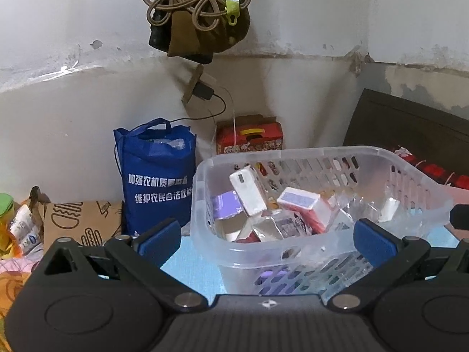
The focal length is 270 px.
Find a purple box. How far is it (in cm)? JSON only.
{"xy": [227, 206], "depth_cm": 31.8}
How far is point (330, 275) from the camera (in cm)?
25.4
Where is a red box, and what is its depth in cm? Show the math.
Pixel: (255, 131)
Edges: (216, 136), (282, 131)
Apparent size = √((282 − 216)² + (136 − 131)²) = 66 px
Physical size ≈ 27.1 cm
Distance = focal length × physical size / apparent size = 270 × 27.1 / 66 = 110.9 cm
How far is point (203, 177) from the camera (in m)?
0.31
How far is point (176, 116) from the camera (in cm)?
88.0
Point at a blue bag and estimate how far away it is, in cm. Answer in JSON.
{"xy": [158, 170], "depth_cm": 76.2}
